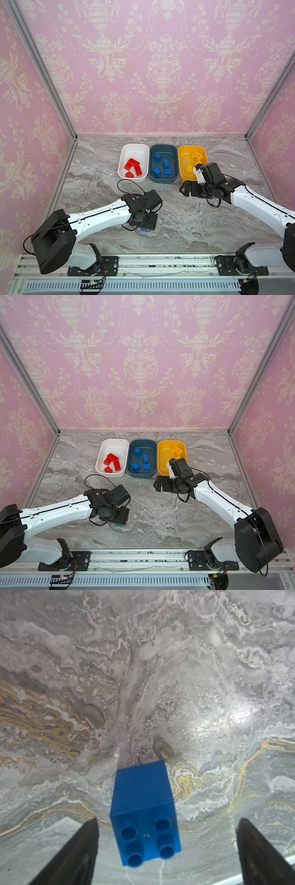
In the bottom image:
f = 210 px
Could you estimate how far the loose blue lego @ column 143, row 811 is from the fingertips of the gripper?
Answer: 1.3 centimeters
